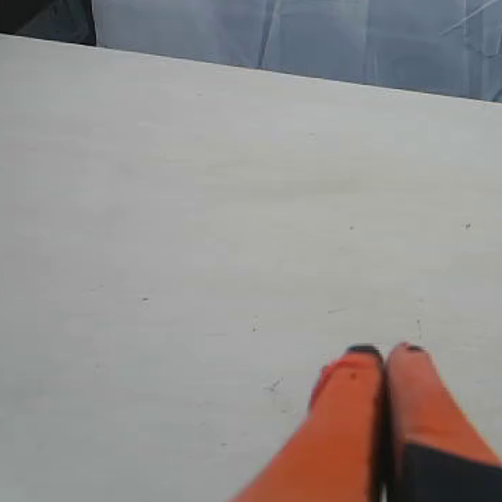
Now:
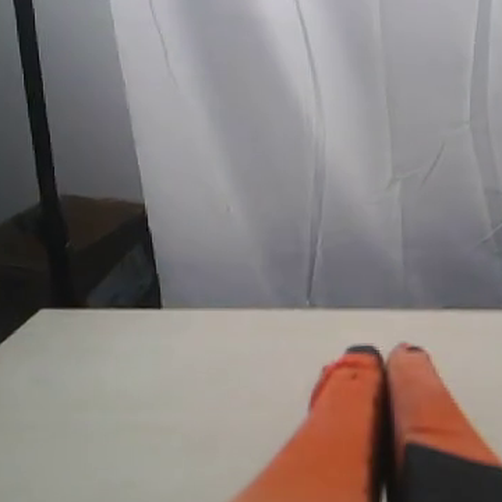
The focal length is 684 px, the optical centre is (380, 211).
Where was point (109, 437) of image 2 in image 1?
[31, 150]
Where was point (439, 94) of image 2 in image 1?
out of view
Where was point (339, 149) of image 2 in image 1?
out of view
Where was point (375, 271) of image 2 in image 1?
[335, 45]
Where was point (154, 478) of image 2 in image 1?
[79, 192]
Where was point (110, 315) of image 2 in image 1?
[38, 42]
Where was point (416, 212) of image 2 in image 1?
out of view
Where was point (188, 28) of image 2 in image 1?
out of view
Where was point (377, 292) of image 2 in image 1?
[334, 69]
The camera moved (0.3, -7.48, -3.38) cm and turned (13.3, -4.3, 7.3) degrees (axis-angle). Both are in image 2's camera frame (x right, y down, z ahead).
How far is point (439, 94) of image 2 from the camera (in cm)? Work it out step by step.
Same point in image 1: out of view, so can't triangulate
Depth by eye ≈ 78.6 cm
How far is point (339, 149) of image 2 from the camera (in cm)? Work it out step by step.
Same point in image 1: out of view, so can't triangulate
Depth by eye ≈ 81.5 cm
